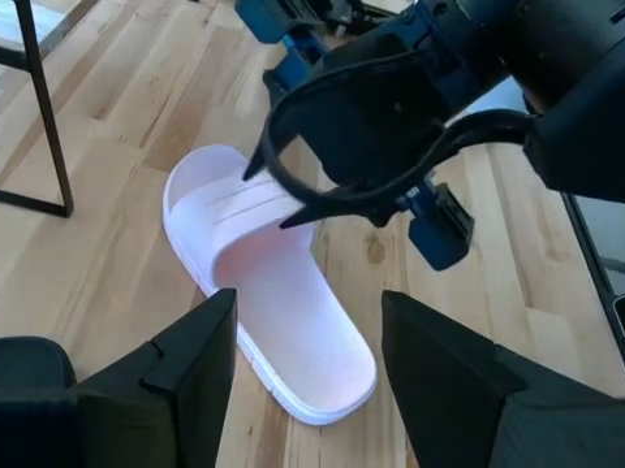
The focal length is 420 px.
Which is nearest the camera out of the spot at pixel 419,411 and the spot at pixel 307,252? The spot at pixel 419,411 sits closer.
Along the viewing direction, how far away is the spot at pixel 47,198 in cm? Depth: 33.5 centimeters.
the spot at pixel 354,157 further than 10 centimeters from cam
Write 1 for yes and 0 for no. 1
Is the spot at pixel 60,55 farther from the camera than the spot at pixel 619,217, or is it the other way around? The farther one is the spot at pixel 619,217.
